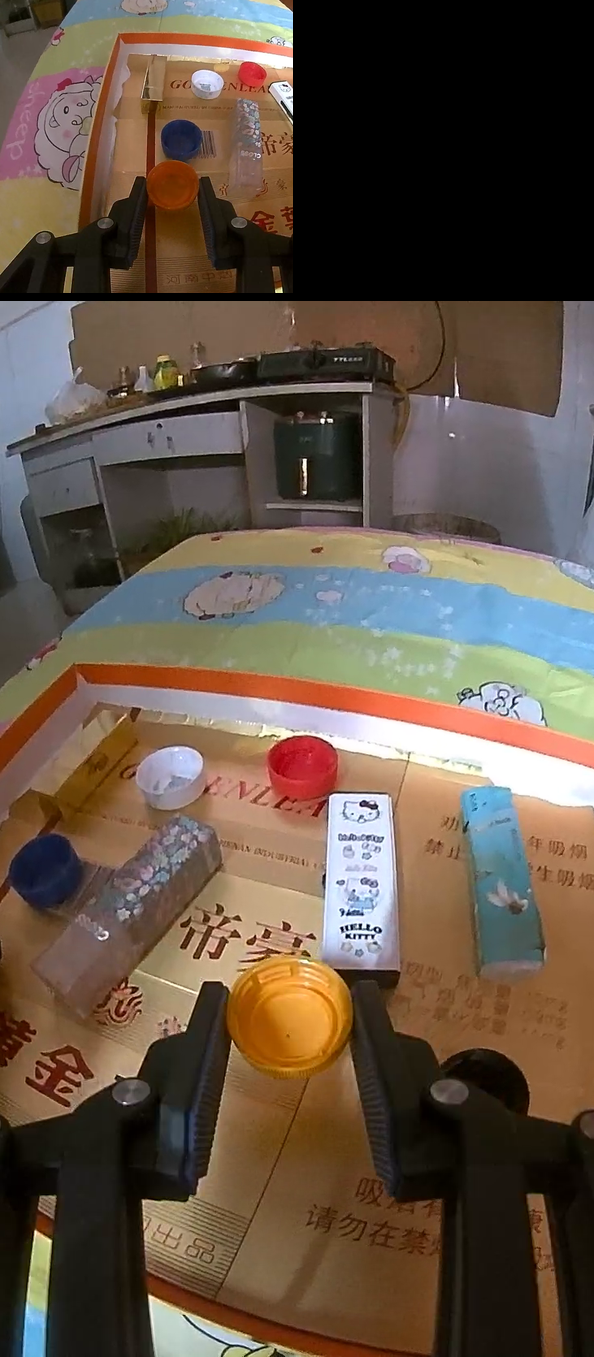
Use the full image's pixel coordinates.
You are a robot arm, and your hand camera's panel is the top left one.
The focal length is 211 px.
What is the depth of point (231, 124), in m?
0.180
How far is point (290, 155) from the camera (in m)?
0.166
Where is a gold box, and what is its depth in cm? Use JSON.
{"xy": [153, 84], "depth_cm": 17.8}
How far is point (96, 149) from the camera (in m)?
0.136
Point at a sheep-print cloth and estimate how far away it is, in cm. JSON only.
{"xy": [48, 116], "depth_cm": 17.5}
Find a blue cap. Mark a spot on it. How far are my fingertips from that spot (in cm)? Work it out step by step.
Where the fingertips would meet: pixel (174, 182), depth ≈ 13.1 cm
Blue cap: pixel (180, 139), depth ≈ 15.6 cm
Forward = object depth - fingertip depth = 15.6 - 13.1 = 2.5 cm
Right of the fingertips ≈ 0.4 cm
Down from the fingertips ≈ -2.7 cm
Distance = √(forward² + right² + down²) = √(2.5² + 0.4² + (-2.7)²) = 3.7 cm
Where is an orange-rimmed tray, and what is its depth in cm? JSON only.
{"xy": [110, 72], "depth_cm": 17.3}
